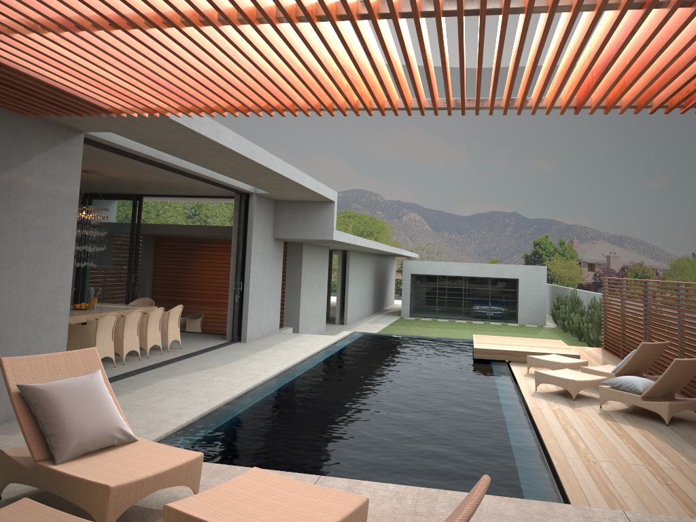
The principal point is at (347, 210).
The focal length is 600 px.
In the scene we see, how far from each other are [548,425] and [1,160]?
6700 millimetres

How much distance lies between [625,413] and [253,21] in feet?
23.8

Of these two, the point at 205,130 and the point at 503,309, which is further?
the point at 503,309

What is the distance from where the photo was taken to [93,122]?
267 inches

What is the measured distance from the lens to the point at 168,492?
12.6 ft

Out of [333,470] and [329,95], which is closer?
[329,95]

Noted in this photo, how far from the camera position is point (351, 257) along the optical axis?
2438 cm

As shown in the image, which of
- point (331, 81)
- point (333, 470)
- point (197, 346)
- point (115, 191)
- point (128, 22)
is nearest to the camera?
point (128, 22)

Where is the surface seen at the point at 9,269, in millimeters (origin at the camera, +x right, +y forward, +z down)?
(-3513, 6227, 611)

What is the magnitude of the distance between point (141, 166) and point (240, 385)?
13.1 ft

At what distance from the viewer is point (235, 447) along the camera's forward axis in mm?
5774

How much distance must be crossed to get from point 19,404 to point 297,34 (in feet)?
9.08

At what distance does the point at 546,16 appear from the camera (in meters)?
3.06

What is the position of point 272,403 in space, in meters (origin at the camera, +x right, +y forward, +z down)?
(-0.96, 7.64, 2.45)

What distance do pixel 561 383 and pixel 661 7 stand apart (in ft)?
22.8

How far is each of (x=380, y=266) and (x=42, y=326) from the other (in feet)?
86.5

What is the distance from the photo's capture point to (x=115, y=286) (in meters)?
14.6

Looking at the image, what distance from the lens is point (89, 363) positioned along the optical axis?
420 cm

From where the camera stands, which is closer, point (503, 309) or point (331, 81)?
point (331, 81)

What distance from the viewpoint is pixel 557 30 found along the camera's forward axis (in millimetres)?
3493

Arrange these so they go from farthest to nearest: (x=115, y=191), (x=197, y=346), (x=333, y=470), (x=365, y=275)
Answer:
(x=365, y=275) > (x=115, y=191) > (x=197, y=346) > (x=333, y=470)

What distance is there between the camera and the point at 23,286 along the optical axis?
6.43 m

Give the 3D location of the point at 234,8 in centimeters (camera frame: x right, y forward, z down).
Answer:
(-62, 328, -110)
